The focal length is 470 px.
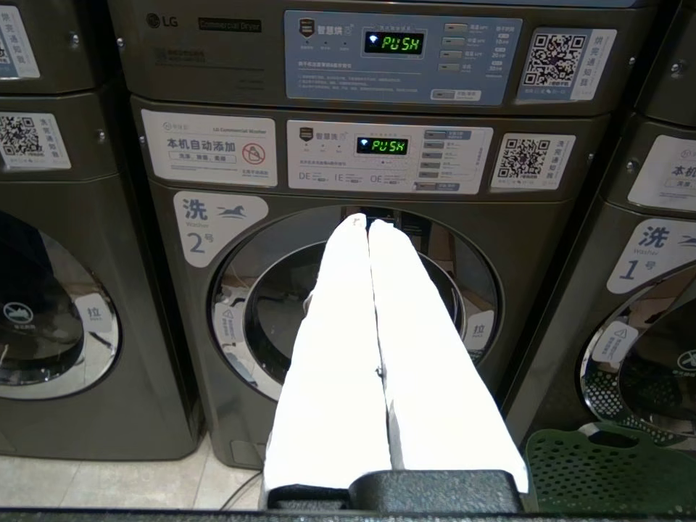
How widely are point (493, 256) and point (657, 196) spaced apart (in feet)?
0.79

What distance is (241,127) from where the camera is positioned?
64.4cm

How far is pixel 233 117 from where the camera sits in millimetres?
635

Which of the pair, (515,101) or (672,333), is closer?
(515,101)

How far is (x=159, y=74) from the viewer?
1.975 feet

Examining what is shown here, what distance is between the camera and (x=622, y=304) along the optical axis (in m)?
0.83

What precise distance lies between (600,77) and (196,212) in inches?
23.25

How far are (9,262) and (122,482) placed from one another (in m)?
0.68

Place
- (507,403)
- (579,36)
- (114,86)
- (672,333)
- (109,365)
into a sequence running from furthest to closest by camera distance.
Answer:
1. (507,403)
2. (109,365)
3. (672,333)
4. (114,86)
5. (579,36)

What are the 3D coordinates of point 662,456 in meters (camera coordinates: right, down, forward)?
(0.672, 0.419, 1.044)

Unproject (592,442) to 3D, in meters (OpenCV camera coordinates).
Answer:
(0.529, 0.395, 1.052)

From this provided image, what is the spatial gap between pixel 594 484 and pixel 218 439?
2.964 ft

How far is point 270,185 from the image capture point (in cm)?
70.0

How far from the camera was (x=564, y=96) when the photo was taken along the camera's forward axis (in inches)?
24.87

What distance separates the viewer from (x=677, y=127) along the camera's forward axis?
64.7cm

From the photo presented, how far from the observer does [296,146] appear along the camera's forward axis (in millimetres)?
659

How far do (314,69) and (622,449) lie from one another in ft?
3.33

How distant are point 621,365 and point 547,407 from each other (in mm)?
190

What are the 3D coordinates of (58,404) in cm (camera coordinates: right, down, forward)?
(-67.0, 33.2, 105.6)

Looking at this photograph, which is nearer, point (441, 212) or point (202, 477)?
point (441, 212)

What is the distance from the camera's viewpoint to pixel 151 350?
3.193 feet

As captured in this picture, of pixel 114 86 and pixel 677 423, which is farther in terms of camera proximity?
pixel 677 423

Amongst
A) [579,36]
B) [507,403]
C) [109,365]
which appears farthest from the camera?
[507,403]
